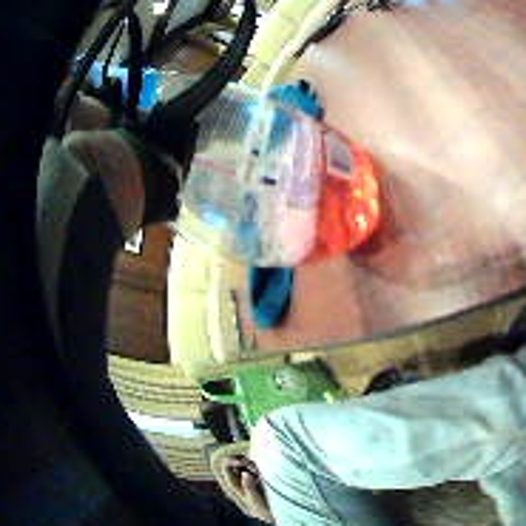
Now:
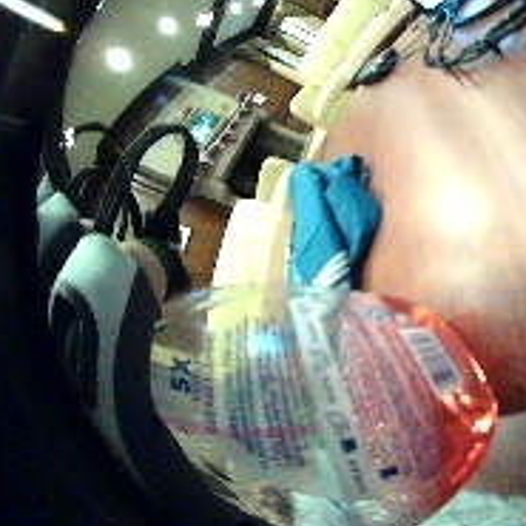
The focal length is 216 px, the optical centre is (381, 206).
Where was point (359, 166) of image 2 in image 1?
[307, 86]
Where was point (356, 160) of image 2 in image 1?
[304, 84]
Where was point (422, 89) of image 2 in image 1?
[363, 28]
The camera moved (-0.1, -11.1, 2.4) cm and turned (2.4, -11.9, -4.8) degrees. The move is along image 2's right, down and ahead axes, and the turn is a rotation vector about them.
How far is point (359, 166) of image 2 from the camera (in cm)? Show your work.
In image 1: (307, 86)
Lens distortion: too large to triangulate
Depth ~ 27.6 cm
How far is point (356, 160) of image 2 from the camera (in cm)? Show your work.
In image 1: (304, 84)
Lens distortion: too large to triangulate
Depth ~ 27.3 cm
